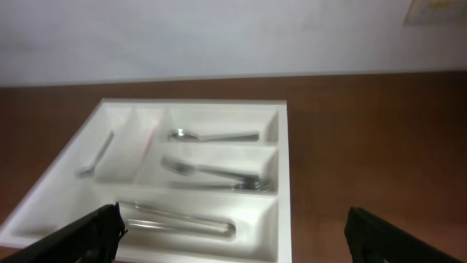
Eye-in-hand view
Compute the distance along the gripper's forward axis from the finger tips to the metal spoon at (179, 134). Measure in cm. About 38 centimetres.
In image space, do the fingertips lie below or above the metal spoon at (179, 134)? Below.
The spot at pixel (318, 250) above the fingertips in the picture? No.
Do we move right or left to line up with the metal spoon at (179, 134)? Left.
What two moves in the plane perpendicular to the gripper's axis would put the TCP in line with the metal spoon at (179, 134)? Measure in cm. 11 centimetres left / 15 centimetres down.
